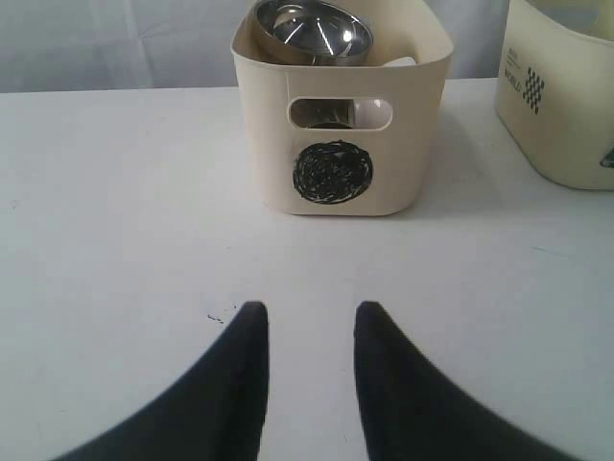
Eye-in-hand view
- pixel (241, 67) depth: 34.1 centimeters.
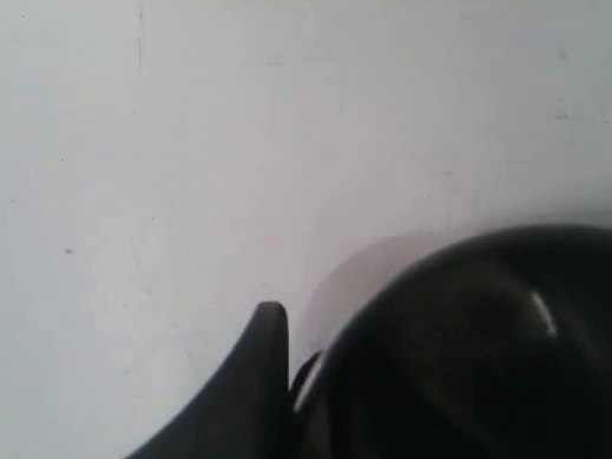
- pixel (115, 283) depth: 17.4 centimeters.
